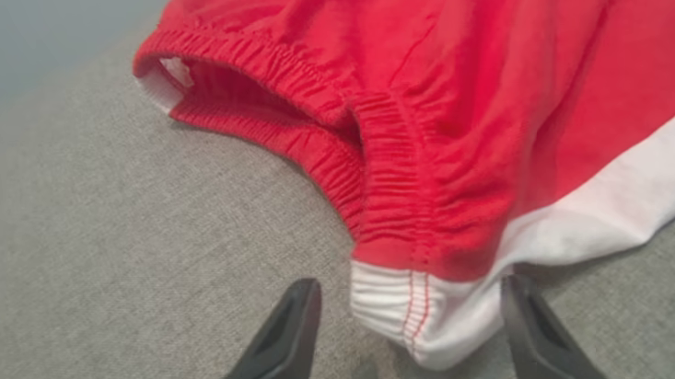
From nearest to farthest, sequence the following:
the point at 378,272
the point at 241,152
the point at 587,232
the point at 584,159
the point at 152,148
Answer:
1. the point at 378,272
2. the point at 587,232
3. the point at 584,159
4. the point at 241,152
5. the point at 152,148

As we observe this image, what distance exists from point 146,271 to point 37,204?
8.6cm

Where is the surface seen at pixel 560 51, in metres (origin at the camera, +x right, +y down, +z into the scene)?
(0.079, -0.050, 0.158)

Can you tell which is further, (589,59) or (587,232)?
(589,59)

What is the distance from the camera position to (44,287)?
179 millimetres

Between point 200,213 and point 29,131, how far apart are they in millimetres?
162

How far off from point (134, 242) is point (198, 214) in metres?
0.025

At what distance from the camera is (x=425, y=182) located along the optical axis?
0.108 meters

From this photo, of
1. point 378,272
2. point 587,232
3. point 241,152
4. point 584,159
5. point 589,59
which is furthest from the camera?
point 241,152

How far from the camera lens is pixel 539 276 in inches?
4.88

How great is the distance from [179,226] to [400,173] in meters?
0.100

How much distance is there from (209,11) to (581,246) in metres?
0.181

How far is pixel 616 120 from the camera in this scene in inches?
5.68

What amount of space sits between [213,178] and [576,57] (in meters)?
0.144

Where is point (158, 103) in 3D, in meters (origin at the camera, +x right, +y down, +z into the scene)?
(-0.075, -0.036, 0.215)

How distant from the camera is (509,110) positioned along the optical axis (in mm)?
126

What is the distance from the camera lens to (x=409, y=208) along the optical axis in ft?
0.336

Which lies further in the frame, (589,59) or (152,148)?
(152,148)

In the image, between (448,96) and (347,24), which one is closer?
(448,96)

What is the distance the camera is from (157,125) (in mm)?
232

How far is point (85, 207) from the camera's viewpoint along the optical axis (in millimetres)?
204

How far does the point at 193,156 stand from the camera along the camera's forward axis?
0.204 m

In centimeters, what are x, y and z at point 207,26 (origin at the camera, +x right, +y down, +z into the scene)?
(-5.0, -6.4, 20.0)
